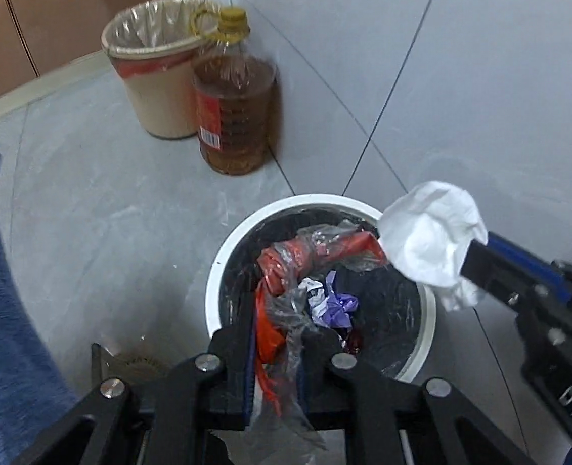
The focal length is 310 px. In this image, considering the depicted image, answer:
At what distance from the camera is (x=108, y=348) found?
477mm

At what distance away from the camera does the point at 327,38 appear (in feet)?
1.157

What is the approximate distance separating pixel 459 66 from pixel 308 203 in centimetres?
22.1

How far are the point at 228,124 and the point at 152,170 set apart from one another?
0.240m

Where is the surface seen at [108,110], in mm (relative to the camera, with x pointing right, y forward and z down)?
(-502, 727, -343)

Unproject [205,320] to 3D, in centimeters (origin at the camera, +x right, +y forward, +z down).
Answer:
(-14.6, 53.7, 16.0)

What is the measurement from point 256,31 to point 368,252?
0.594 metres

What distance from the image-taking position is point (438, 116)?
250 millimetres

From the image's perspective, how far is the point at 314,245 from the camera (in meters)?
0.133

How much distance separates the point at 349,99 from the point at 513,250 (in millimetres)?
314

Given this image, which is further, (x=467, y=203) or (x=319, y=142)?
(x=319, y=142)

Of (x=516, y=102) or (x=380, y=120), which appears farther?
(x=380, y=120)

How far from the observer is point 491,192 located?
224 millimetres

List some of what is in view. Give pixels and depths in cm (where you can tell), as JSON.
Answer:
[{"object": "clear liner", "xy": [156, 27]}, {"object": "white-rimmed trash bin", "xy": [218, 280], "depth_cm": 30.0}, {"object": "crumpled white tissue", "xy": [430, 235], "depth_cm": 12.6}]

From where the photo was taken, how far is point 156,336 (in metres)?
0.506

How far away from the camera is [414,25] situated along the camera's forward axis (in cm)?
22.2

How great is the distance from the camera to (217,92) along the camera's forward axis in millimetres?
484

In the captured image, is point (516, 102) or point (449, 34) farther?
point (449, 34)
